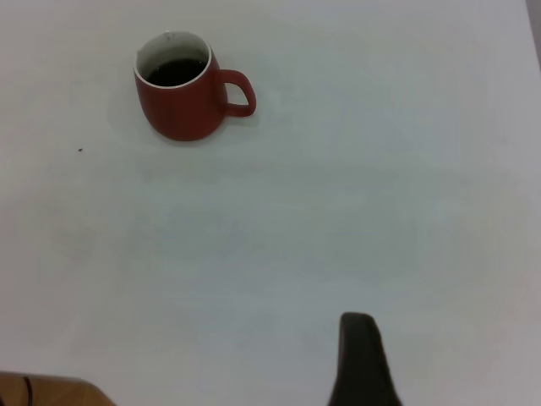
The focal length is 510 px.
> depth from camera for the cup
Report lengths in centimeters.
About 52.4cm from the camera.
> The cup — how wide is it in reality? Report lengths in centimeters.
Around 9.4cm across.
